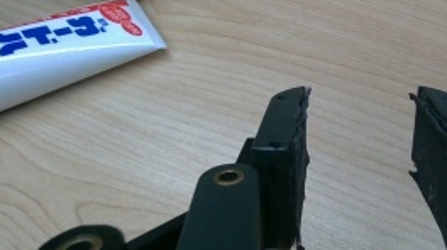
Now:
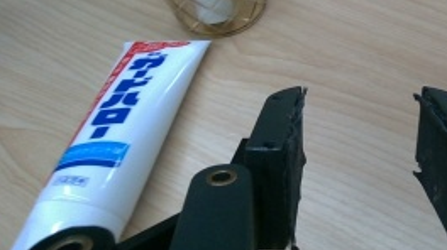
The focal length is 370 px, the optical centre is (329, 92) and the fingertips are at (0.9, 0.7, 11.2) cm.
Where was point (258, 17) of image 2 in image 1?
out of view
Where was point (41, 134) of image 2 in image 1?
out of view
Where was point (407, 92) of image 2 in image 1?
[329, 42]
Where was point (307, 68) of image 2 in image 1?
[226, 24]
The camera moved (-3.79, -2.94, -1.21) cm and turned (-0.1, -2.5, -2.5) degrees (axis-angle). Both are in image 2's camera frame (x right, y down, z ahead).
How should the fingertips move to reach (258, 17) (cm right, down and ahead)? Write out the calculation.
Match in image 1: out of view, so can't triangulate
Depth by eye ≈ 27.3 cm
Right of the camera = (x − centre x) × depth ÷ focal length = (258 − 329) × 27.3 ÷ 370 = -5.2 cm
Down from the camera = (y − centre y) × depth ÷ focal length = (17 − 92) × 27.3 ÷ 370 = -5.5 cm
Offset = (right, down, depth) − fingertips = (-5.2, -5.5, 27.3) − (0.9, 0.7, 11.2) = (-6.1, -6.2, 16.1) cm
Between the fingers? no
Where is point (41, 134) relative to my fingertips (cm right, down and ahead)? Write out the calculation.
Match in image 1: out of view, so can't triangulate
Depth by eye ≈ 22.5 cm
Right of the camera ≈ -17.7 cm
Down from the camera ≈ 2.6 cm
Offset = (right, down, depth) − fingertips = (-17.7, 2.6, 22.5) − (0.9, 0.7, 11.2) = (-18.6, 1.9, 11.3) cm
Between the fingers? no
